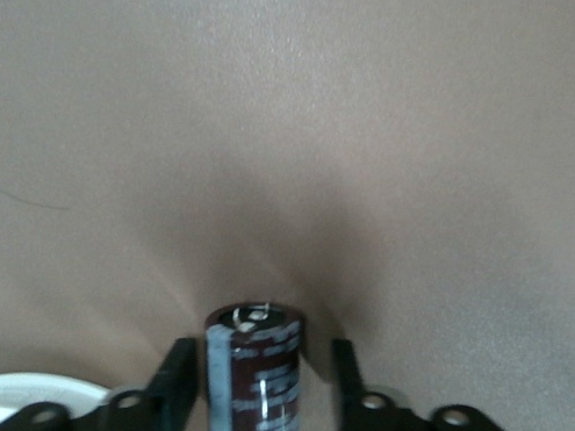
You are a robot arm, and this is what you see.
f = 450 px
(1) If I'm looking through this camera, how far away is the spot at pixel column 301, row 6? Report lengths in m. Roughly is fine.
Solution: 0.14
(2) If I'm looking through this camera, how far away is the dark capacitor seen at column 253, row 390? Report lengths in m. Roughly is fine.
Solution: 0.14
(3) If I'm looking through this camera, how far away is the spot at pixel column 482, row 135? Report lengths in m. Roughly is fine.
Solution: 0.14
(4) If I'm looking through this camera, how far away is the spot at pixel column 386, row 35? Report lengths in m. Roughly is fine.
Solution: 0.14
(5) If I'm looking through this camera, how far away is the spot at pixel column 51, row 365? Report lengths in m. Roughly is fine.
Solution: 0.17
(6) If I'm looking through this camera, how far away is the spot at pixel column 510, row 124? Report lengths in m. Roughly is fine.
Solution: 0.14
